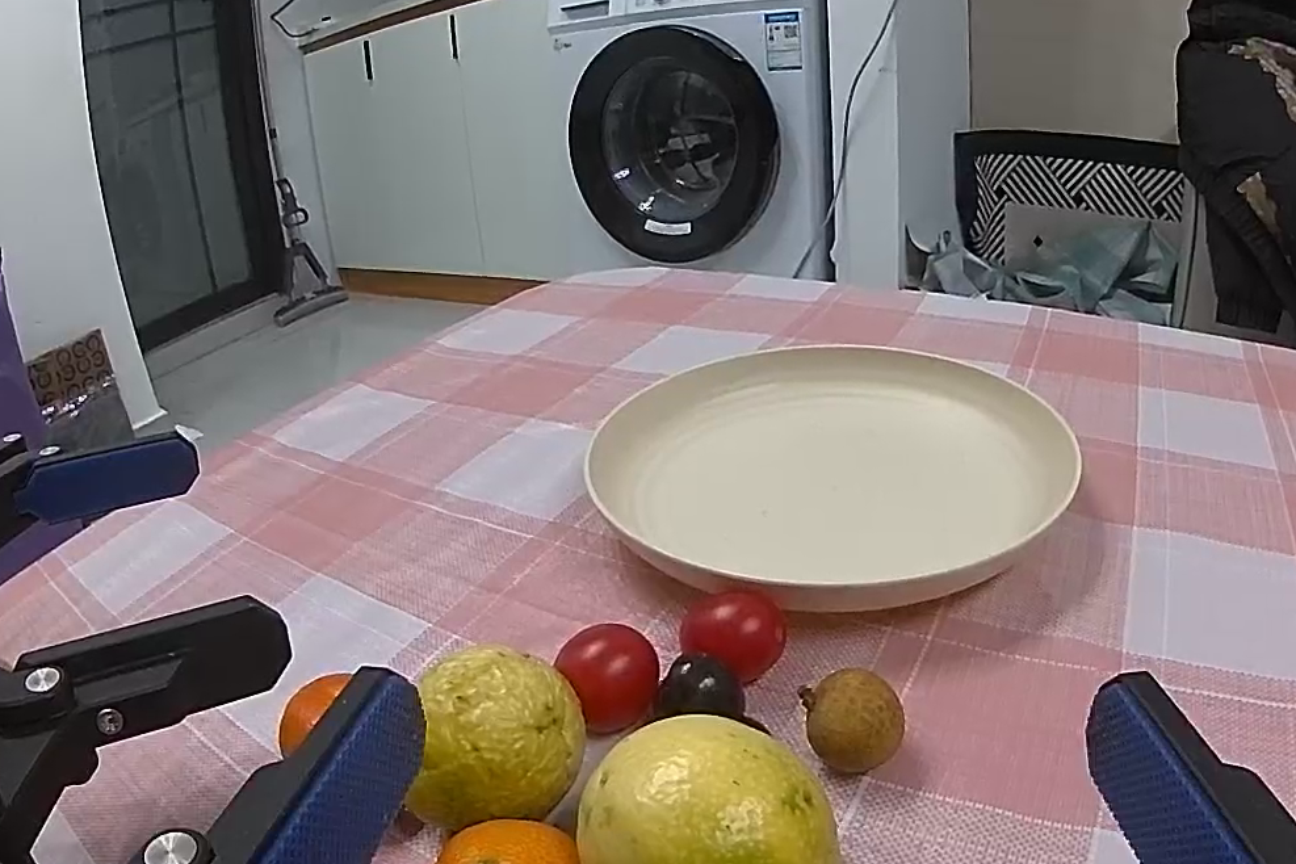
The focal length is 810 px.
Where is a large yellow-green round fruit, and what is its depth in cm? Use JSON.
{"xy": [707, 833], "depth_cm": 13.8}
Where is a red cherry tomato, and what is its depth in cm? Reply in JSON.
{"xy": [735, 625], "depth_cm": 23.3}
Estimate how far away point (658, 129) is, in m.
1.699
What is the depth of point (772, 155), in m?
1.506
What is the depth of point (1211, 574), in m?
0.271
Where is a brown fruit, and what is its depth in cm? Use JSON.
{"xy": [852, 713], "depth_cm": 19.8}
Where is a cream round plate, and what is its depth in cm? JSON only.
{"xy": [823, 477], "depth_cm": 34.5}
